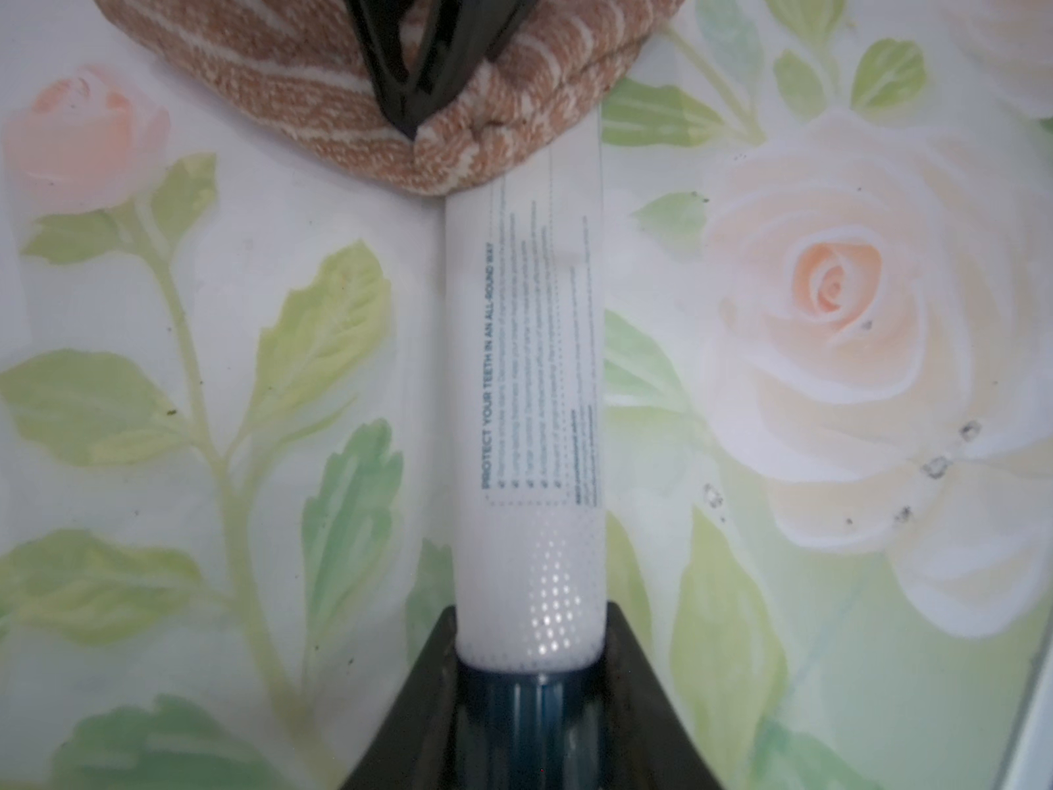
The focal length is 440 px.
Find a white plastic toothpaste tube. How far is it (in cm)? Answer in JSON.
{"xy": [523, 226], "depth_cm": 10.6}
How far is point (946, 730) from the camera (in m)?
0.101
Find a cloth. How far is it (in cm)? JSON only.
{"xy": [273, 53], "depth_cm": 11.3}
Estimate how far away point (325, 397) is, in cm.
11.1
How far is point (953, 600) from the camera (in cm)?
10.8
